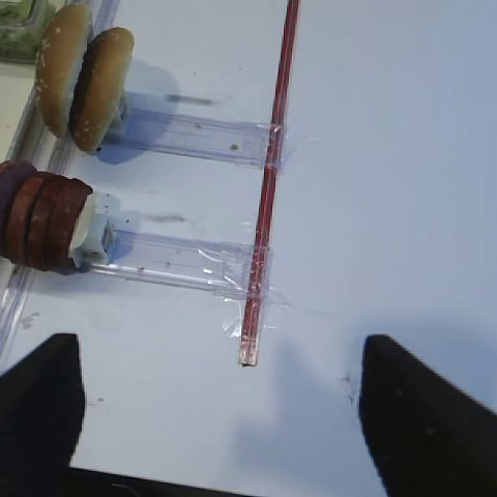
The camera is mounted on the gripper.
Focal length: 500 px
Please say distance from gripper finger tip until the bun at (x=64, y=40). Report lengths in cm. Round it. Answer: roughly 27 centimeters
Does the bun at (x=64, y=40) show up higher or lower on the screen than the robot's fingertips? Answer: higher
